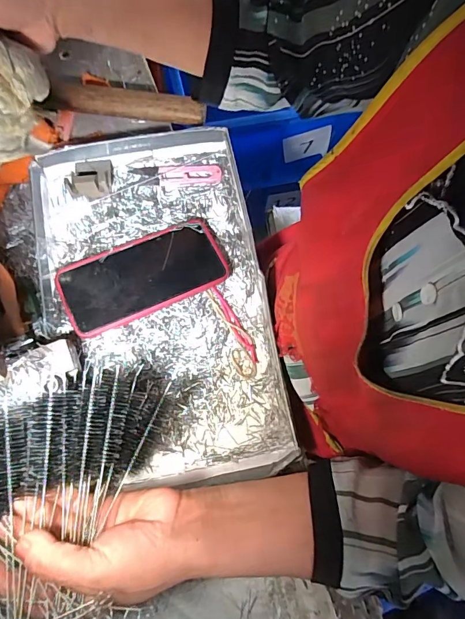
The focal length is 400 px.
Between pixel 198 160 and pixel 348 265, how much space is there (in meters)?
0.252

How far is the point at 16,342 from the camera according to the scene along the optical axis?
0.344 m

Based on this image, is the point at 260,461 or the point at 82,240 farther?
the point at 82,240

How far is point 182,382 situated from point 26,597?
0.196m

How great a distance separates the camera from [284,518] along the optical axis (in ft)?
0.937

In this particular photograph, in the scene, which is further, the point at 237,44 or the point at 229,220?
the point at 229,220

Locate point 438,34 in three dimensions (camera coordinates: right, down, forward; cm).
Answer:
(10.6, -14.1, 20.6)

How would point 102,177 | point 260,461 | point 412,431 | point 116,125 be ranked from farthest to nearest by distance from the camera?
point 116,125 → point 102,177 → point 260,461 → point 412,431

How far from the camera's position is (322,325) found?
32.7 cm

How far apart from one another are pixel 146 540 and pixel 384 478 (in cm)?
18.3

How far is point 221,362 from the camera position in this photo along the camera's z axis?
1.330 ft

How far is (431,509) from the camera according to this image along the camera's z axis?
0.283 meters

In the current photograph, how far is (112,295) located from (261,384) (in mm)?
171

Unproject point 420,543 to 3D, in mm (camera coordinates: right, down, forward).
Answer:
(128, 160, 275)

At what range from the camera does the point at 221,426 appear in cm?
39.1

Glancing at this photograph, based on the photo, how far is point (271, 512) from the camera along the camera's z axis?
0.943ft

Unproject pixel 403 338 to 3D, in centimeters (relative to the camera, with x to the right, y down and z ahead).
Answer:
(11.5, 1.9, 27.1)

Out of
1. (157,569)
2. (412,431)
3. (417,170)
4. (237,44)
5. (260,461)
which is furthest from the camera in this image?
(260,461)

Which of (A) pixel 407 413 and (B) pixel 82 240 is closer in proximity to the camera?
(A) pixel 407 413

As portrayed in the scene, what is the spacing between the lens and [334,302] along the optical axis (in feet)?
1.015

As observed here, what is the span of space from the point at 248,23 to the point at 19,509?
385 mm

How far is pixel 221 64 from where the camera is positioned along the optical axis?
31.9 centimetres

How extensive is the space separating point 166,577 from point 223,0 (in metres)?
0.389
